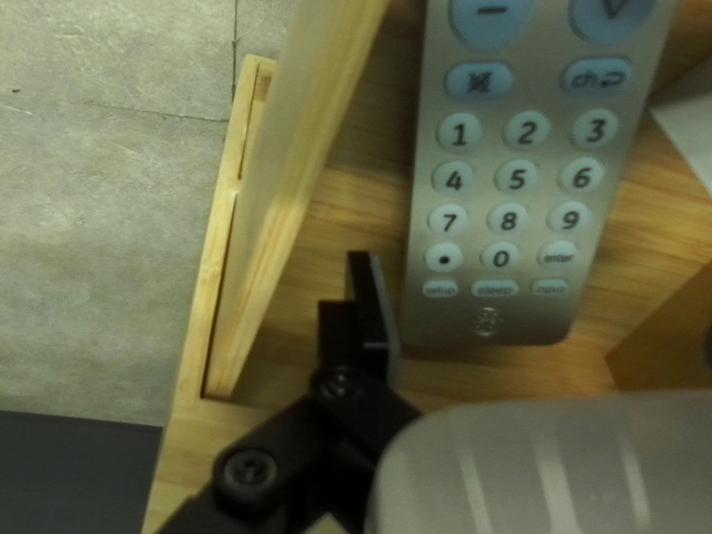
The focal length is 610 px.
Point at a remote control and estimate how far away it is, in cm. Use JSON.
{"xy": [547, 12], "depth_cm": 12.0}
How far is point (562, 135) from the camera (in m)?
0.136
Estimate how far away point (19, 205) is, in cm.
32.0
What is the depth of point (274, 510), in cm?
9.4
